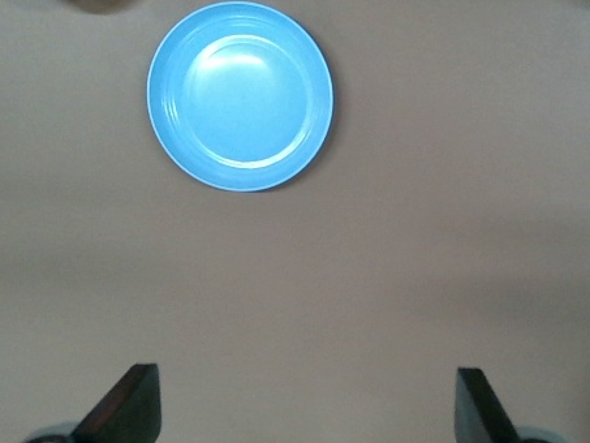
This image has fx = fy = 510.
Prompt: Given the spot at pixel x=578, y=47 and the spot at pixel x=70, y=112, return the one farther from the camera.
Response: spot at pixel x=70, y=112

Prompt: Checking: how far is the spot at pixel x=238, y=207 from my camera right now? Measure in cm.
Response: 58.7

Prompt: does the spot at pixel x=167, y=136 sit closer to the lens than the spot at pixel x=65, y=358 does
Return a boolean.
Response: True

